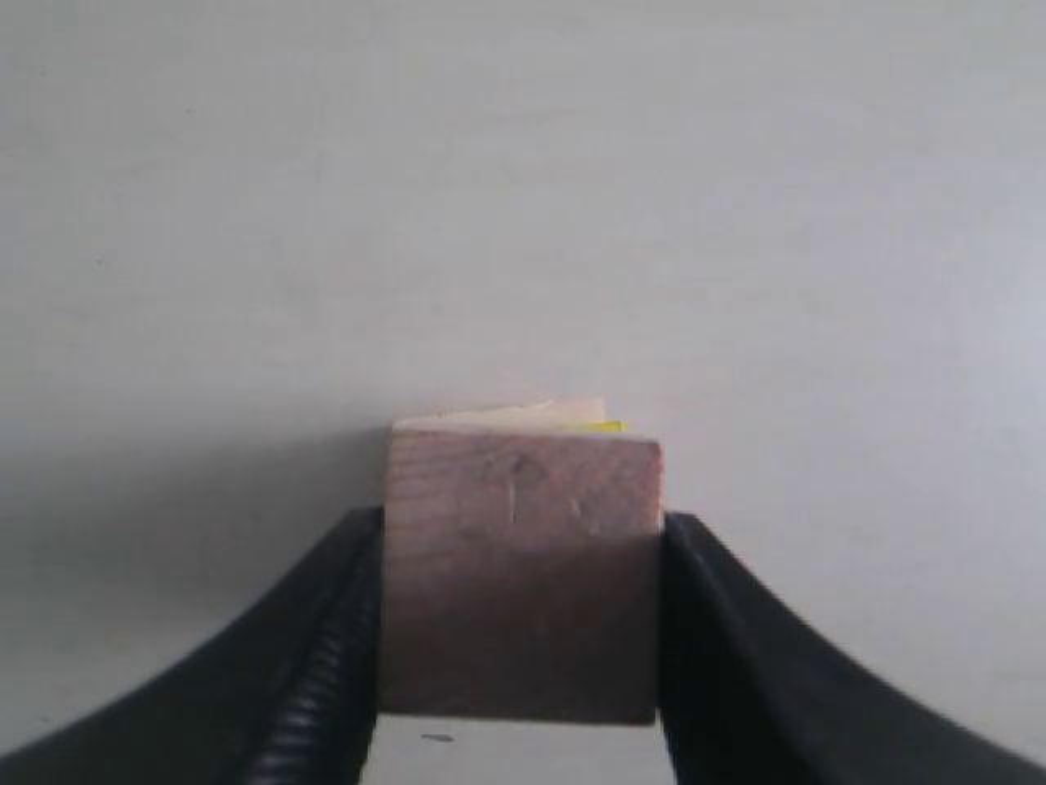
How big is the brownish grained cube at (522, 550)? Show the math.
True size ≈ 3.7 cm
Opposite edges: (516, 718), (527, 432)
Size in the image = √((527 - 516)² + (718 - 432)²) = 286 px
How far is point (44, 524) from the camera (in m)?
0.343
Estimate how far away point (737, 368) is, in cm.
38.2
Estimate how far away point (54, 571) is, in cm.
34.1
